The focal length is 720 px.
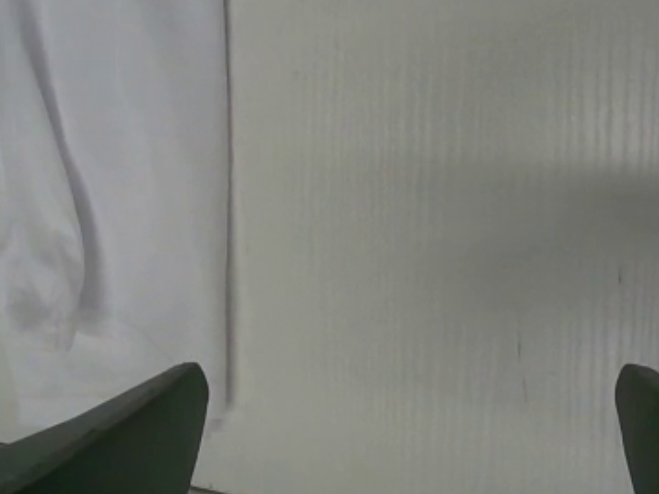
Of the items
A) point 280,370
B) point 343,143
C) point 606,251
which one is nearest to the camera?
point 606,251

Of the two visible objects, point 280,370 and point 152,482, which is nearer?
point 152,482

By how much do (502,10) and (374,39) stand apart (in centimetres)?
4.9

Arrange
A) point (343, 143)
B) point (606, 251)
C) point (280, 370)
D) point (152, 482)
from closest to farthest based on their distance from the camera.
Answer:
point (152, 482) → point (606, 251) → point (343, 143) → point (280, 370)

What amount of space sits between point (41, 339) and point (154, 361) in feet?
0.248

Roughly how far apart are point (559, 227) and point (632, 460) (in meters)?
0.129

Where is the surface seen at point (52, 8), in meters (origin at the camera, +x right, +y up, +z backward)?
(-0.123, 0.106, -0.341)

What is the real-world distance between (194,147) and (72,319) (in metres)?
0.121

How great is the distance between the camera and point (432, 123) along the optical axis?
266 mm

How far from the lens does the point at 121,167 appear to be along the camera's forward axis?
13.39 inches

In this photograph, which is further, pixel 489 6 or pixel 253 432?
pixel 253 432

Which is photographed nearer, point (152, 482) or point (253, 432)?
point (152, 482)

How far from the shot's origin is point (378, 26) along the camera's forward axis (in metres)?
0.270

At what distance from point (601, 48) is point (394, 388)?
0.500ft

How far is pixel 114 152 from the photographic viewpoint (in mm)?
341

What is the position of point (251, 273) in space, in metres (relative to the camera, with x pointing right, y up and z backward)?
(-0.033, -0.012, -0.317)

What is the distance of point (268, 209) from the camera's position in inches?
12.08

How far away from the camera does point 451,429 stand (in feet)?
0.928

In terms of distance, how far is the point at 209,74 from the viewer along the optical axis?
0.307 m

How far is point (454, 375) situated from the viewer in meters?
0.278

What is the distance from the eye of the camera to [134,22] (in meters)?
0.320

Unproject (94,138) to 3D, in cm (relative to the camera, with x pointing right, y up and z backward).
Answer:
(-10.7, 4.9, -34.4)

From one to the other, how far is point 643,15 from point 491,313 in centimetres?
11.6
